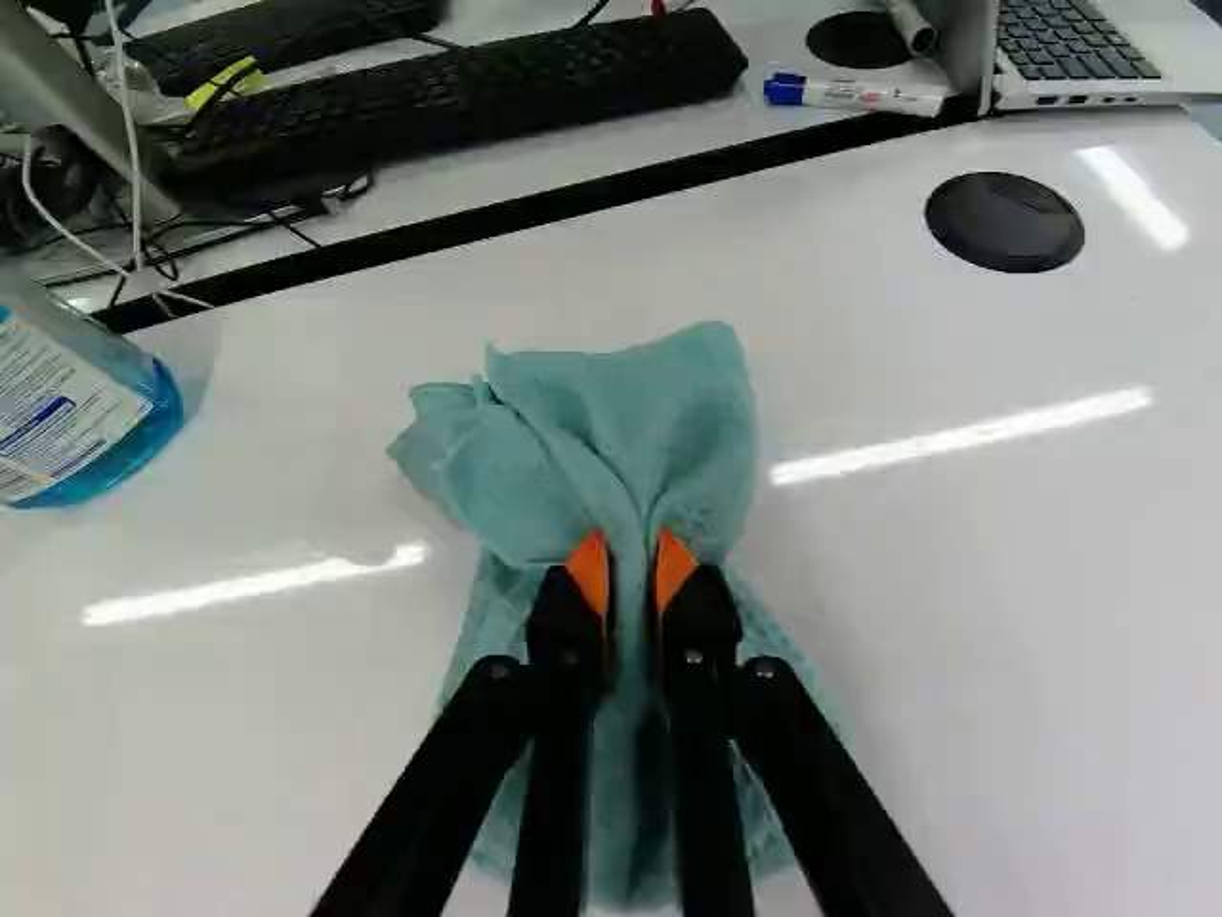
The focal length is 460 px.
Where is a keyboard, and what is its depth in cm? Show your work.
Position in the image: (350, 123)
Edge pixels: (174, 162), (732, 41)
Apparent size = √((732 − 174)² + (162 − 41)²) = 571 px
Real size ≈ 43.0 cm
Distance = focal length × real size ÷ apparent size = 460 × 43.0 ÷ 571 = 34.6 cm
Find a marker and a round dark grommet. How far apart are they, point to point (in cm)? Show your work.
Marker: at (783, 86), depth ≈ 32.2 cm
Round dark grommet: at (1003, 220), depth ≈ 27.3 cm
Difference across the image ≈ 17.0 cm
Depth difference = 32.2 − 27.3 = 4.9 cm
Straight-line distance = √(difference across the image² + depth difference²) = √(17.0² + 4.9²) = 17.7 cm
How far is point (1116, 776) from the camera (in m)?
0.162
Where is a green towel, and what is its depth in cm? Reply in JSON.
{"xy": [631, 444], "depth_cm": 16.9}
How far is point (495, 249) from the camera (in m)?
0.311
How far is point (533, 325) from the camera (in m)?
0.280
